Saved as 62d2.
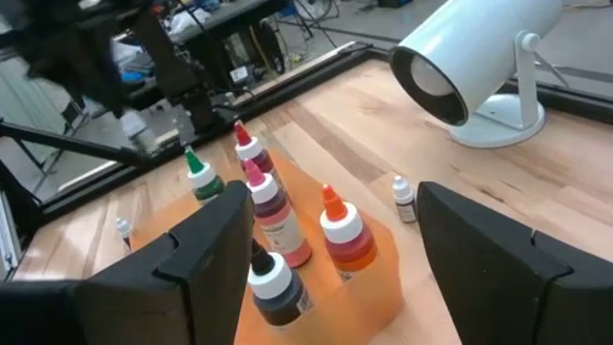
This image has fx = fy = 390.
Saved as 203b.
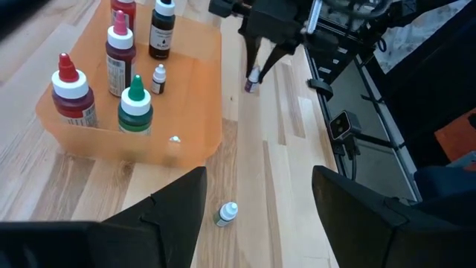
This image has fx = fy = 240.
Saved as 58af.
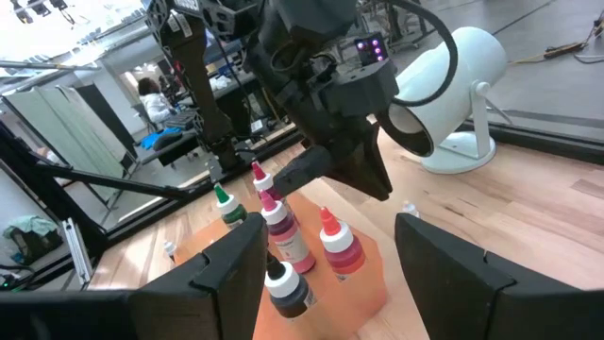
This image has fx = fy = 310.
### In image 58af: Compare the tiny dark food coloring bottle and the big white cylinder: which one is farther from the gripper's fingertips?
The big white cylinder.

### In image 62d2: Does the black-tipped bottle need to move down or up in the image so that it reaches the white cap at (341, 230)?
Up.

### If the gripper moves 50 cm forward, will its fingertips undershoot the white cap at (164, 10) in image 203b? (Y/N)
N.

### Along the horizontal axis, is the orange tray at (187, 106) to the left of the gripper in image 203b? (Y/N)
Y.

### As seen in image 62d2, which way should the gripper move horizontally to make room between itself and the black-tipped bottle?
Right.

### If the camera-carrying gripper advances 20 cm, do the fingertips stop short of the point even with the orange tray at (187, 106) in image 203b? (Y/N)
Y.

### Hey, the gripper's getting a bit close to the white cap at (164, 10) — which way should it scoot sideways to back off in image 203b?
Right.

